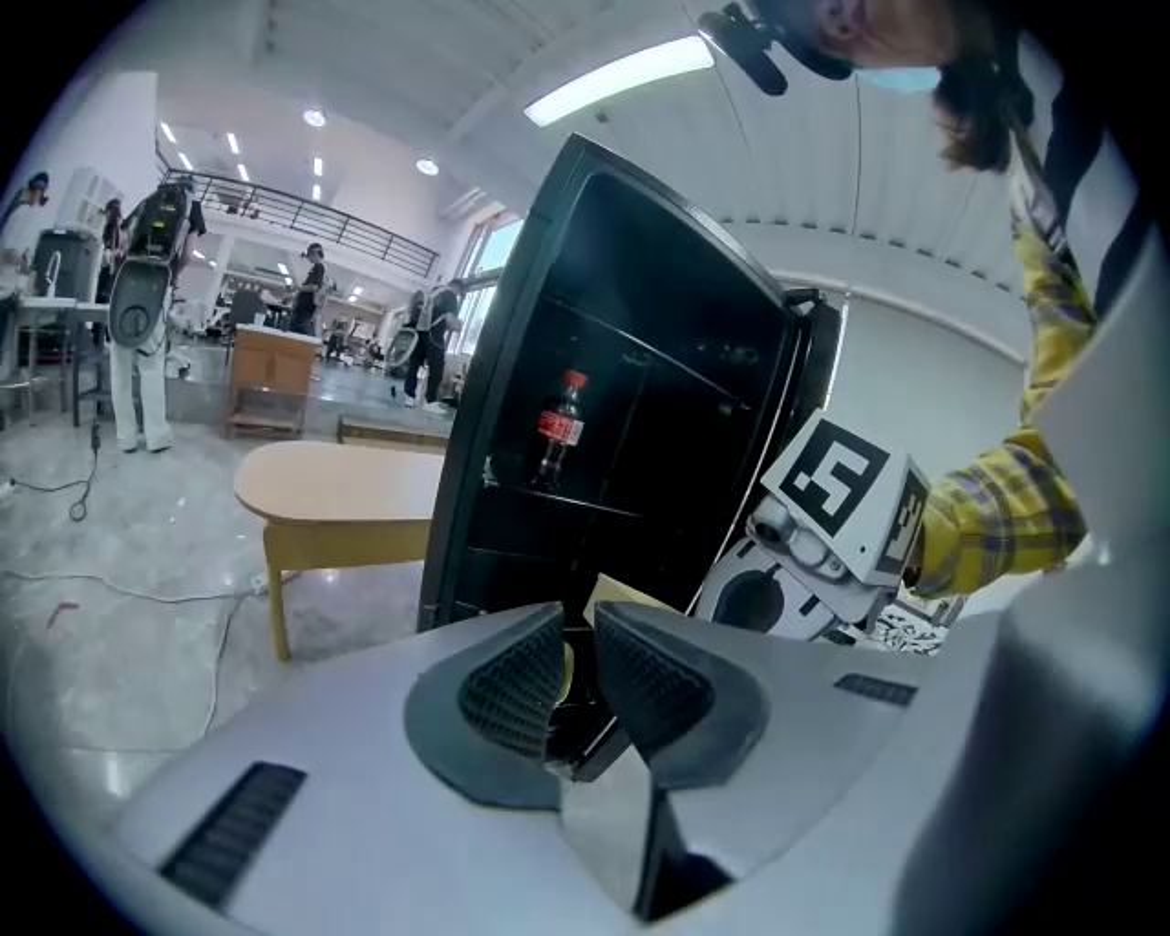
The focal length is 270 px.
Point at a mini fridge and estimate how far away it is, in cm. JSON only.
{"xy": [624, 287], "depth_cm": 28.8}
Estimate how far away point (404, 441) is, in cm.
224.0
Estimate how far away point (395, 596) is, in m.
0.83
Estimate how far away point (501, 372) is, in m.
0.21
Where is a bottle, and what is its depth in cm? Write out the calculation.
Pixel: (558, 426)
Endpoints: (540, 488), (576, 371)
Span in the image = √((576 − 540)² + (488 − 371)²) = 122 px
Actual span ≈ 15.7 cm
Distance from the camera = focal length × actual span ÷ span in the image = 270 × 15.7 ÷ 122 = 34.7 cm
